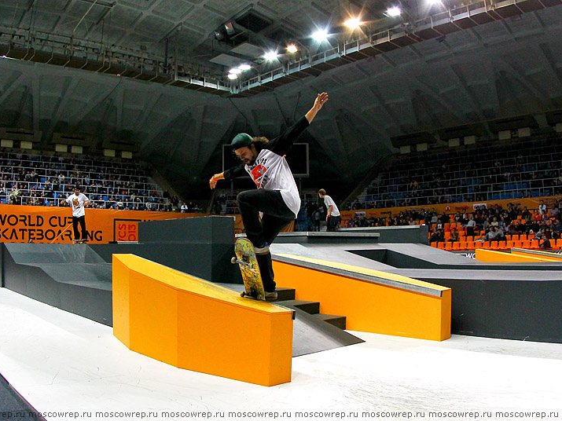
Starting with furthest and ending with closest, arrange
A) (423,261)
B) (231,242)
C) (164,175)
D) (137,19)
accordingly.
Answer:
1. (164,175)
2. (137,19)
3. (423,261)
4. (231,242)

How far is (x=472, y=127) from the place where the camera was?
23166 mm

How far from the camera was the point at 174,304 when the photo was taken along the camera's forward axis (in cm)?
334

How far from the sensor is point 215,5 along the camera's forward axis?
1794 centimetres

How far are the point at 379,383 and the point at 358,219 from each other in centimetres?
2065

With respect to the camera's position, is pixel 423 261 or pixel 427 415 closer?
pixel 427 415

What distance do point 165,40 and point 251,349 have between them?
20.6 meters

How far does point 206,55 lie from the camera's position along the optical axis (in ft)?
73.7

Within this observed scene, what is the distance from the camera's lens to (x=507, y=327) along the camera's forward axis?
4.61m

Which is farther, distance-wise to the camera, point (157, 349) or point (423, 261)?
point (423, 261)

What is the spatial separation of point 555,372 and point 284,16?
18075 millimetres

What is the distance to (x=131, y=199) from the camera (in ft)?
79.0

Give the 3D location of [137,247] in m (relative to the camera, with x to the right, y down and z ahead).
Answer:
(-2.35, 0.61, 7.34)

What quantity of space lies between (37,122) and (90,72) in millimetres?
4693

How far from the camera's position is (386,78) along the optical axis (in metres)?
21.6

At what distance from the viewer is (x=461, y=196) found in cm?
2177

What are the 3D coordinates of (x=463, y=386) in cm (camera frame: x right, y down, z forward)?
(118, 114, 295)

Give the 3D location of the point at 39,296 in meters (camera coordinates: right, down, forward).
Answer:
(-3.68, 1.31, 6.85)

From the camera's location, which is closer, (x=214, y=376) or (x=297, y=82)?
(x=214, y=376)

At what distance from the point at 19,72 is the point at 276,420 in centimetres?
2296

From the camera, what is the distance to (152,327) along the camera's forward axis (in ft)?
12.1

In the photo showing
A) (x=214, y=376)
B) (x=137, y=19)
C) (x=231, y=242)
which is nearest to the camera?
(x=214, y=376)

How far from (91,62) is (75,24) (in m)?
2.50
